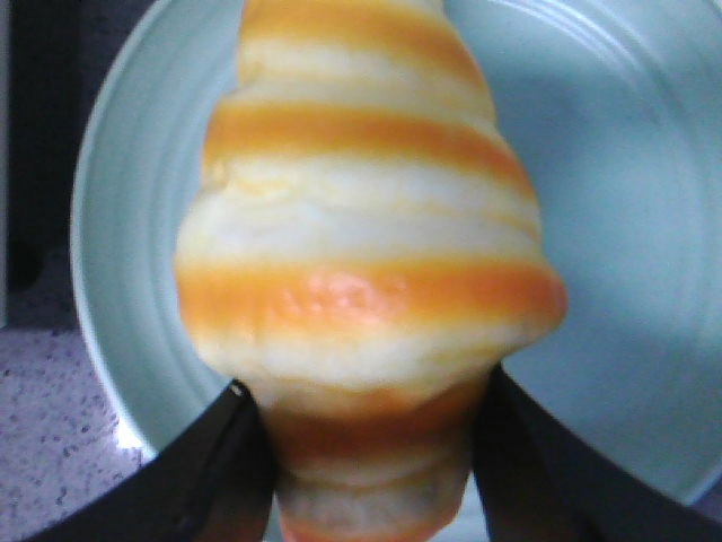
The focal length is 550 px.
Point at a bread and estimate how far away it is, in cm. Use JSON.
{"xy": [362, 268], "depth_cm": 7.8}
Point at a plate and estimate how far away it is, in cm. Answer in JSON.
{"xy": [607, 85], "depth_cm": 16.4}
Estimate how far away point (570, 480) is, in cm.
7.3
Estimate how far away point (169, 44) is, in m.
0.17
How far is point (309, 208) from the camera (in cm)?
8.1
